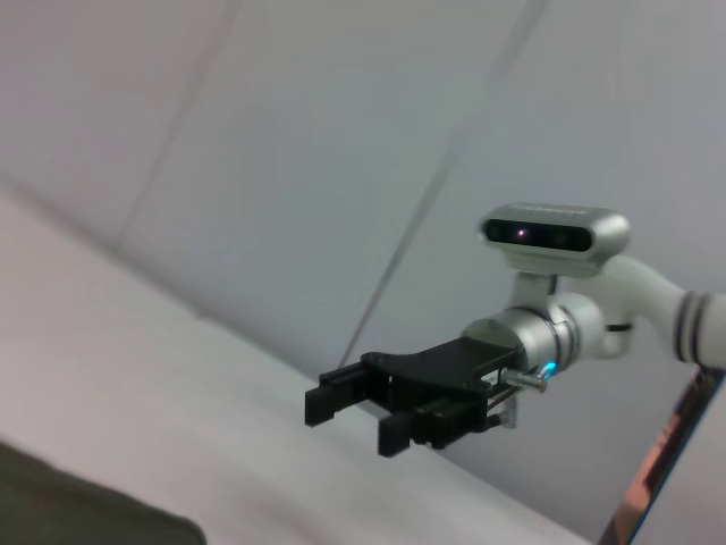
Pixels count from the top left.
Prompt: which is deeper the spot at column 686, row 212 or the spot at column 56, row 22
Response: the spot at column 56, row 22

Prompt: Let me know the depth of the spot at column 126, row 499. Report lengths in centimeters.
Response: 45.9 cm

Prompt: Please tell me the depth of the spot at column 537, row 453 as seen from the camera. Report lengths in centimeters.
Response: 86.2 cm

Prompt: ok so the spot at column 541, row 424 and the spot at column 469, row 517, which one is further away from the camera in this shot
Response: the spot at column 541, row 424

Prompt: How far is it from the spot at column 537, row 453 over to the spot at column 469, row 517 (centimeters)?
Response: 18.7 cm

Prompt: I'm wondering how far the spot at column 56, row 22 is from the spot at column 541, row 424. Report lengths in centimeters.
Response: 91.4 cm

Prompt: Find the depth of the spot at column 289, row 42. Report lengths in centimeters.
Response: 95.1 cm

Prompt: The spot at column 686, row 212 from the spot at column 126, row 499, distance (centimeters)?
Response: 67.8 cm

